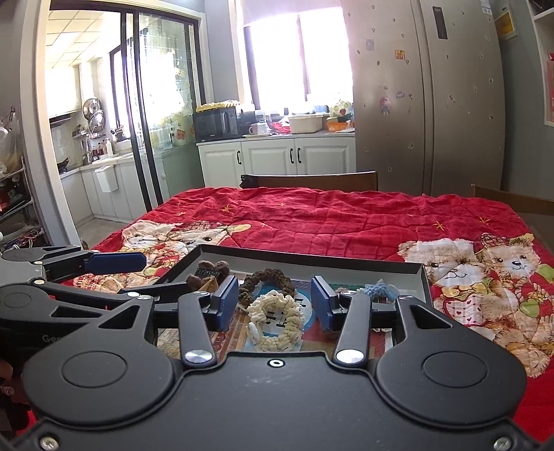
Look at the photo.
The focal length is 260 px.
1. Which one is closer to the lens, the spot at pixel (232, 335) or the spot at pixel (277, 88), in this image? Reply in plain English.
The nearer one is the spot at pixel (232, 335).
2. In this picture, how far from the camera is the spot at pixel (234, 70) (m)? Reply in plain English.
About 2.13 m.
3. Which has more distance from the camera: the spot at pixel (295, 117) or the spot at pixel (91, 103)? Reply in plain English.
the spot at pixel (91, 103)
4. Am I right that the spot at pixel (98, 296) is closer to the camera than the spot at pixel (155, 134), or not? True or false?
True.
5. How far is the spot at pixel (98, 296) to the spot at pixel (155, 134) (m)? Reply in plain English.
I get 2.12 m.
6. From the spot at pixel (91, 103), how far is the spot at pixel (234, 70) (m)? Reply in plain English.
Around 2.47 m.
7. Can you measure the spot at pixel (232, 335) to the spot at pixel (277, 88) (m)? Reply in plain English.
My estimate is 2.34 m.
